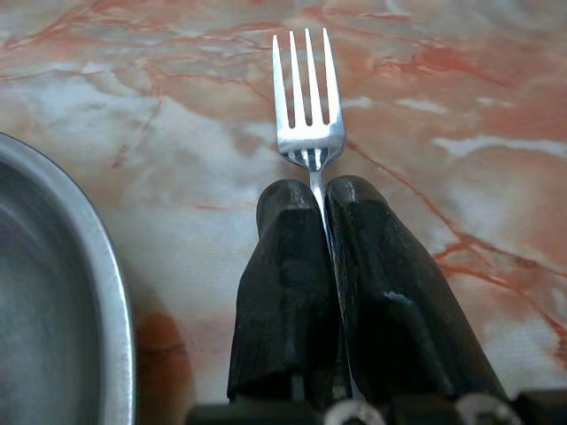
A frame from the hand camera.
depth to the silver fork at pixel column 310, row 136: 5.2 in
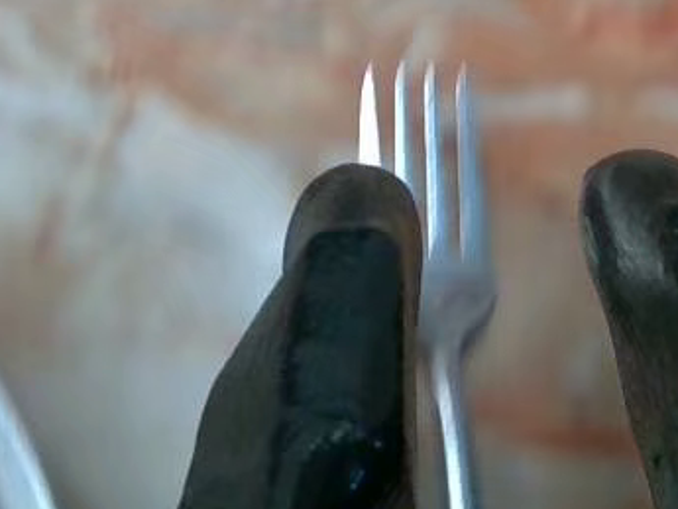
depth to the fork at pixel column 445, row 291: 5.5 in
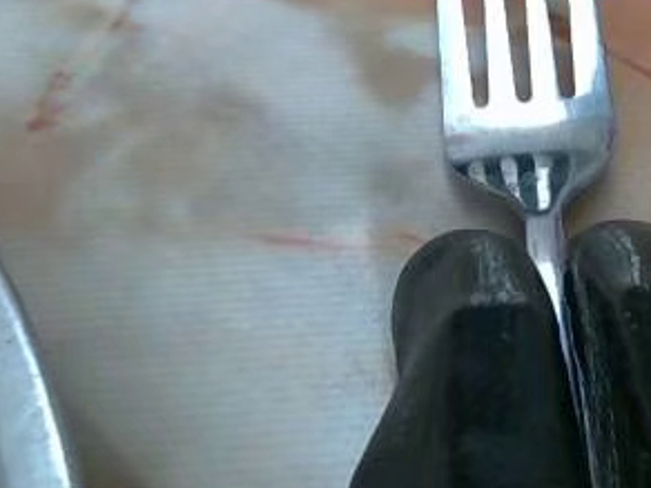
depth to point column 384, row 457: 2.7 in
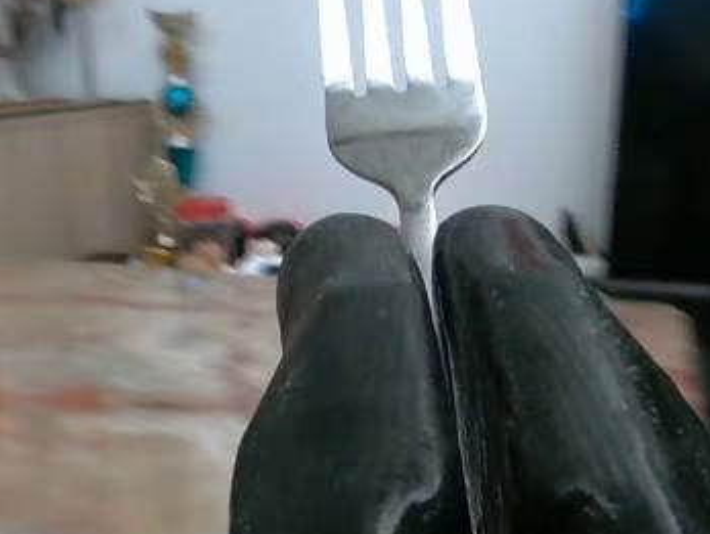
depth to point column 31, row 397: 23.1 in
